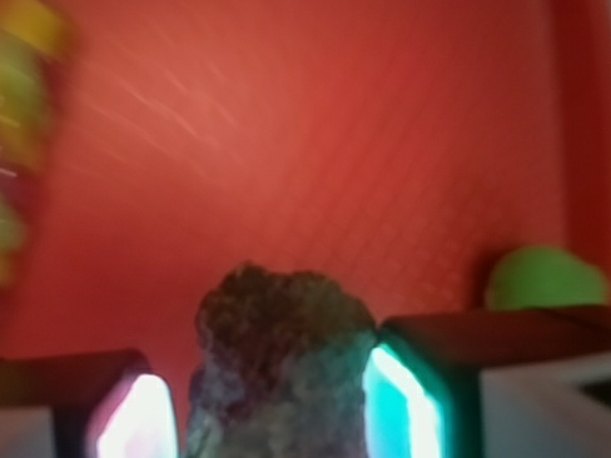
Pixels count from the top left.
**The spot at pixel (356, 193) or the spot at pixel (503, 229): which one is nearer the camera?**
the spot at pixel (356, 193)

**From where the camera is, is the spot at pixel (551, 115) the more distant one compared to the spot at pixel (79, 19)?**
yes

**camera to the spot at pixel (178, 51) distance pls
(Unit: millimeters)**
approx. 105mm

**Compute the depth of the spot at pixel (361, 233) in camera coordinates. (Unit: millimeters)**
approx. 131mm

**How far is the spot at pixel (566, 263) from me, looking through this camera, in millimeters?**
approx. 131mm

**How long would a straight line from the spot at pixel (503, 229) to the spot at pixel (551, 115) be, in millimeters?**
approx. 43mm

